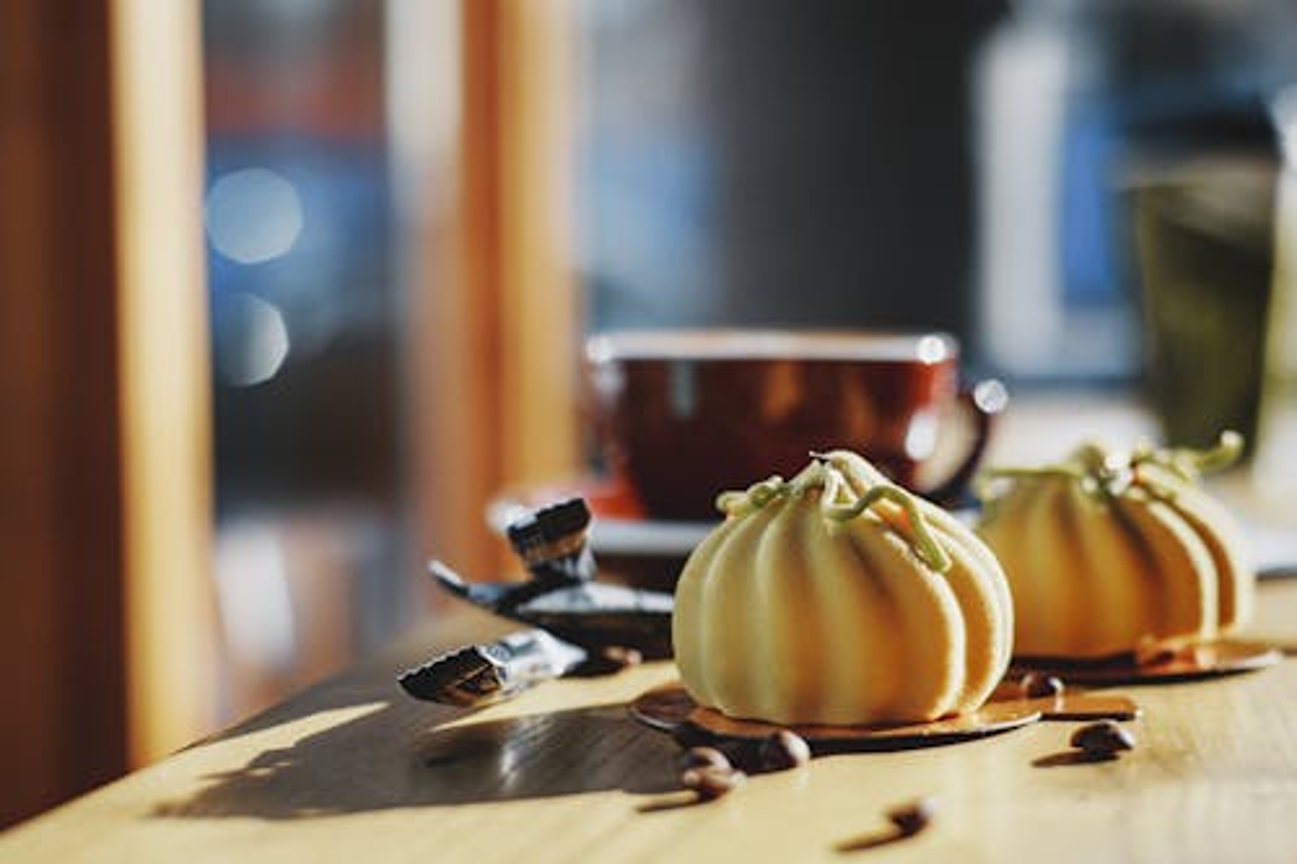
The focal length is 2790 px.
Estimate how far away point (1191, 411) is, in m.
1.132
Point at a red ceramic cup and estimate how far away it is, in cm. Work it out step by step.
Location: (774, 408)
Opposite edges: (592, 413), (1002, 403)
Apparent size = √((1002 - 592)² + (413 - 403)²) = 410 px
Physical size ≈ 11.9 cm
Distance = focal length · physical size / apparent size = 2790 · 11.9 / 410 = 81.0 cm
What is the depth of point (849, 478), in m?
0.635
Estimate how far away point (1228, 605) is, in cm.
70.1
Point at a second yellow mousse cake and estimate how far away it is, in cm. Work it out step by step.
Location: (839, 605)
Opposite edges: (675, 598), (1012, 613)
Apparent size = √((1012 - 675)² + (613 - 598)²) = 337 px
Physical size ≈ 7.4 cm
Distance = focal length · physical size / apparent size = 2790 · 7.4 / 337 = 61.3 cm
